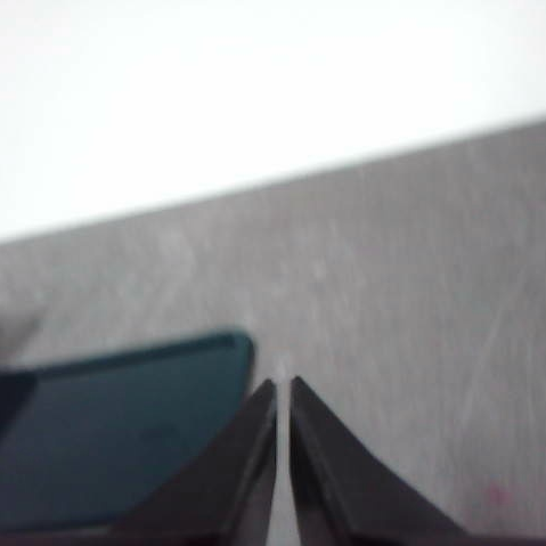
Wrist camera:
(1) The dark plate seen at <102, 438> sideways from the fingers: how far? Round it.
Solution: 0.12 m left
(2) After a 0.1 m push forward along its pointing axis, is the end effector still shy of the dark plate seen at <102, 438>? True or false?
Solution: true
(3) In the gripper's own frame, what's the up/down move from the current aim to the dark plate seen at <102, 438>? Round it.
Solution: 0.17 m down
